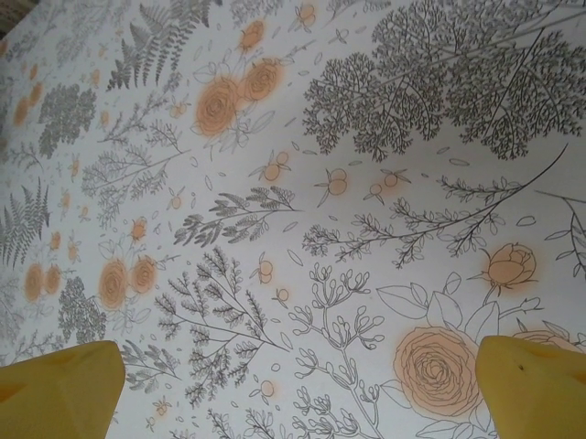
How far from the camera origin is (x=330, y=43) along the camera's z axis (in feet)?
0.711

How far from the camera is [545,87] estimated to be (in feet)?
0.502

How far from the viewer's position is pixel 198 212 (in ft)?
0.844

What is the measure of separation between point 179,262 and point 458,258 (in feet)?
0.616

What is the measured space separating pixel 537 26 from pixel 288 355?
0.203 meters

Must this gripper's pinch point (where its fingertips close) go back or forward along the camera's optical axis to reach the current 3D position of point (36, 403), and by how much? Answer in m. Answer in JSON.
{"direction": "back", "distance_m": 0.029}

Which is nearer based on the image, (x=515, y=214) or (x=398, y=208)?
(x=515, y=214)

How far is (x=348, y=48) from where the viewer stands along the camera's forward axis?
20.9 cm

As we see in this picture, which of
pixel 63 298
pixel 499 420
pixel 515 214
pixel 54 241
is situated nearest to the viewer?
pixel 499 420

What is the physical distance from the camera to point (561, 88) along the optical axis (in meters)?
0.150

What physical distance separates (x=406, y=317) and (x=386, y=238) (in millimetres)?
40

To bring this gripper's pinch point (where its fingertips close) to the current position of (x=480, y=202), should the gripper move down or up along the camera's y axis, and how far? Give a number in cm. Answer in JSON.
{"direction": "up", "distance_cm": 4.3}

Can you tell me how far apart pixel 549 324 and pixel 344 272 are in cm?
9.1

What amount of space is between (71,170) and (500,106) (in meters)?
0.385

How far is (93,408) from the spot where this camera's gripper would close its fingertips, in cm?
5.0

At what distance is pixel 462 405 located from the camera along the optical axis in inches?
6.01

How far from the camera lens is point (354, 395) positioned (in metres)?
0.178

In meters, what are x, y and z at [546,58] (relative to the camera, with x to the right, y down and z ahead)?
(0.109, -0.070, 0.154)

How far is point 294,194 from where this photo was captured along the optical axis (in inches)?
8.47

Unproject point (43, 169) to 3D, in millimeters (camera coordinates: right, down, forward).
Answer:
(-287, -56, 402)

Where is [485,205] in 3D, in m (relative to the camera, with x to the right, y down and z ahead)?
(0.085, -0.006, 0.159)

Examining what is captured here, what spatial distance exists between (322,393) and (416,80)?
17.1cm

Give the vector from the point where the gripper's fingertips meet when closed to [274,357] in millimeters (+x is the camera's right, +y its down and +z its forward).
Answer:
(-14, 44, 113)

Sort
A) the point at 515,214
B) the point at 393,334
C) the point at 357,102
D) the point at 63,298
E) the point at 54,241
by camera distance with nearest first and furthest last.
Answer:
the point at 515,214 → the point at 393,334 → the point at 357,102 → the point at 63,298 → the point at 54,241

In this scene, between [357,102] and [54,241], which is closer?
[357,102]

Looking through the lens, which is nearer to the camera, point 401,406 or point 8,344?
point 401,406

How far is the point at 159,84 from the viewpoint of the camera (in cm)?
30.5
